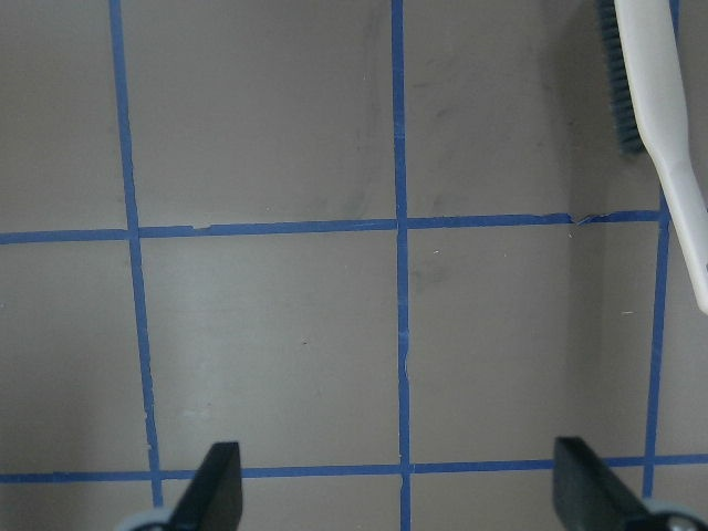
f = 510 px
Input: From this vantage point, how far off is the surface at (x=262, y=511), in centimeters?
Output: The surface at (x=262, y=511) sits about 50.8 cm away.
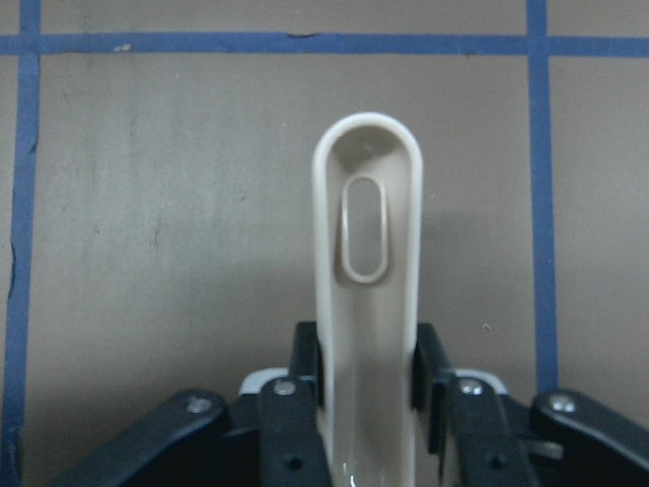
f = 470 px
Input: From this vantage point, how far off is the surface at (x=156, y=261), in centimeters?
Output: The surface at (x=156, y=261) sits about 21.6 cm away.
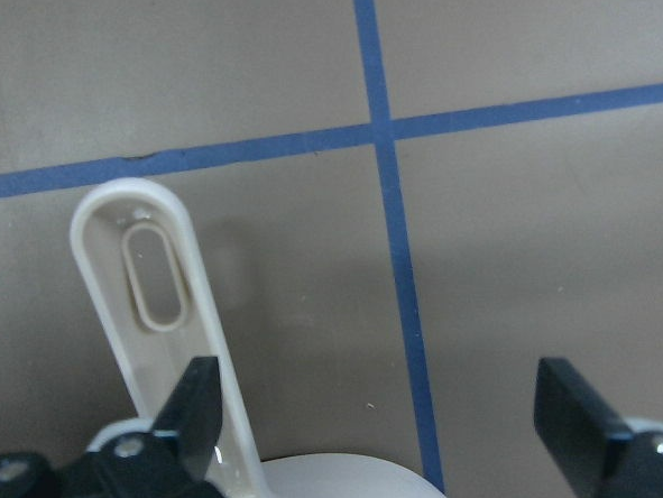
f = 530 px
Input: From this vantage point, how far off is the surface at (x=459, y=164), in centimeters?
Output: The surface at (x=459, y=164) sits about 25.4 cm away.
